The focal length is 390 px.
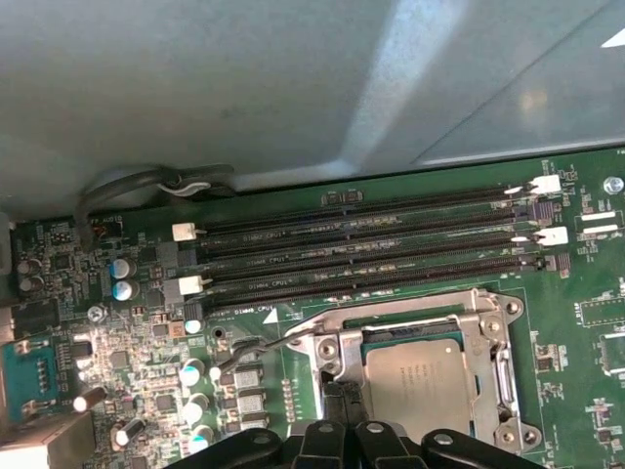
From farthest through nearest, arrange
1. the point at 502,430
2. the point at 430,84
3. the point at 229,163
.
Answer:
1. the point at 502,430
2. the point at 229,163
3. the point at 430,84

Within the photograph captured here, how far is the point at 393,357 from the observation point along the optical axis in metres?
0.16

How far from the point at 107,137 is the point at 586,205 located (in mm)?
185

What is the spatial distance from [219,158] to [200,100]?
48 mm

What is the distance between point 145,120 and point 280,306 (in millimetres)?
98

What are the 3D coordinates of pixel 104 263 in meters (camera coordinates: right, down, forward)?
(-0.089, 0.010, 0.164)

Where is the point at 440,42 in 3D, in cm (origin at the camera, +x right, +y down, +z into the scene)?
(2.1, -3.2, 6.3)

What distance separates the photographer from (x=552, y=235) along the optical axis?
5.83 inches

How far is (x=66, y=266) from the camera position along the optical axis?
163 mm

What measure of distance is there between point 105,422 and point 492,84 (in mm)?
186

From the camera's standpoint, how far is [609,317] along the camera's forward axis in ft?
0.55

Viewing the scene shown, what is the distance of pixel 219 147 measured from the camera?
0.374 feet

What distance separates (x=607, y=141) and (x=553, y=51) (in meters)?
0.12

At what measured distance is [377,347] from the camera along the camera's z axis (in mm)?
158

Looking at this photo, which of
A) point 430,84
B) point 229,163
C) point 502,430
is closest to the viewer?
point 430,84

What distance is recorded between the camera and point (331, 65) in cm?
7.0

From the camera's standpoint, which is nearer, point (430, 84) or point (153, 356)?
point (430, 84)

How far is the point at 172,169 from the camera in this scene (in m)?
0.13

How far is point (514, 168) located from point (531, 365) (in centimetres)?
8.6

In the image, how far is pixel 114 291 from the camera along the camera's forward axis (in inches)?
6.12

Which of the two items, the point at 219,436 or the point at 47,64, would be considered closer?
the point at 47,64

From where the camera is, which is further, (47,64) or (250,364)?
(250,364)

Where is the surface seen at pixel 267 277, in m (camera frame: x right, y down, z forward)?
(-0.019, 0.016, 0.163)
